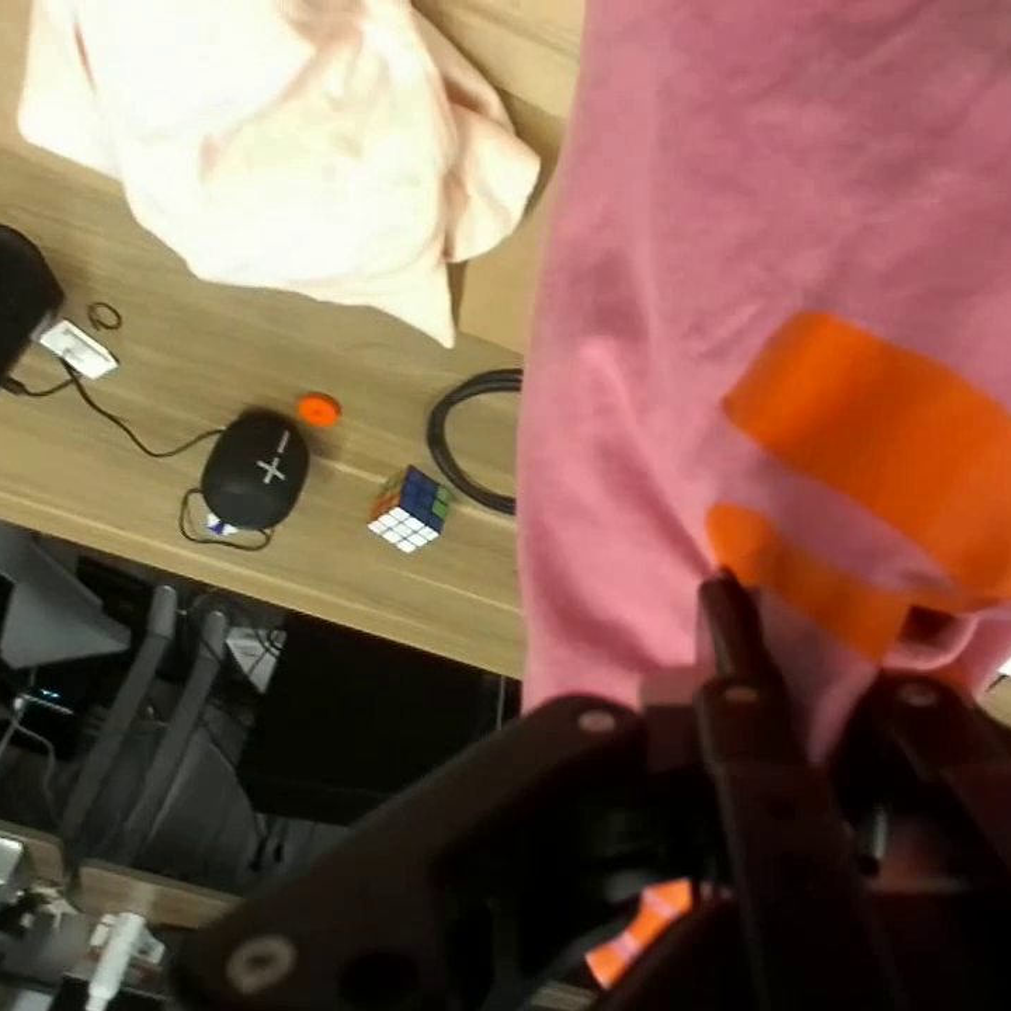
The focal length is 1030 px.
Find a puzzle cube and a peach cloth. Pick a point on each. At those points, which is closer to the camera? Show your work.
Puzzle cube: at (407, 514), depth ≈ 107.9 cm
Peach cloth: at (295, 128), depth ≈ 42.5 cm
Depths: 42.5 < 107.9
Answer: peach cloth
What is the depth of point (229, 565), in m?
1.31
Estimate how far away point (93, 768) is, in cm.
269.5
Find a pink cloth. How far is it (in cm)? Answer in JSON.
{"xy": [857, 163], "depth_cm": 16.0}
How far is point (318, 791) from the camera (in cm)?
248.2
